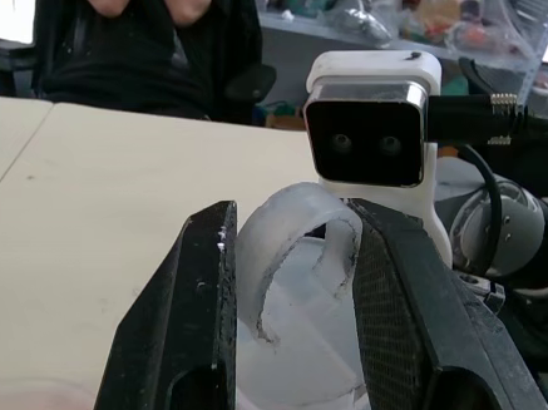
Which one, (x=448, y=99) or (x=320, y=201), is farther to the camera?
(x=448, y=99)

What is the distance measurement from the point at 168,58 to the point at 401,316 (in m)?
1.101

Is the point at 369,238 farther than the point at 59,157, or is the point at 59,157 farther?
the point at 59,157

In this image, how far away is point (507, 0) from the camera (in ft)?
5.027

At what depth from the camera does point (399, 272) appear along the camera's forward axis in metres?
0.074

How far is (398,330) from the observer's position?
2.81 inches

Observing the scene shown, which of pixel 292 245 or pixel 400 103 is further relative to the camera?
pixel 400 103

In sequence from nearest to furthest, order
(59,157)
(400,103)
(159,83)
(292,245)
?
(292,245), (400,103), (59,157), (159,83)

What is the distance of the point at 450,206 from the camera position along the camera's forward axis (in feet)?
0.884

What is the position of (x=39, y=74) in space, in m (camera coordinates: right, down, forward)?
(-0.542, -0.301, 1.096)

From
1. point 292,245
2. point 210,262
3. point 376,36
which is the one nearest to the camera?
point 210,262

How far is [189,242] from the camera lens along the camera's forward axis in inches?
3.09

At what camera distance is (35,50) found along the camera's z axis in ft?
3.510

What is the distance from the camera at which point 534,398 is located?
2.53 inches

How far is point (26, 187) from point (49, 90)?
0.725 m

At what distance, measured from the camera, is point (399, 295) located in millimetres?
71

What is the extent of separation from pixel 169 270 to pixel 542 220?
280 mm

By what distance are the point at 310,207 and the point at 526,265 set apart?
0.828 ft

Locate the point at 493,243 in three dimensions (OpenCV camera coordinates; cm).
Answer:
(11.7, 2.1, 27.3)

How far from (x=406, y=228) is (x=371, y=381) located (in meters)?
0.026

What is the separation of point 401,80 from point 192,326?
132 mm

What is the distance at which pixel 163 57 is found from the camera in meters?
1.081

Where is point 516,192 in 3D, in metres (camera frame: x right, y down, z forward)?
(0.135, -0.007, 0.286)
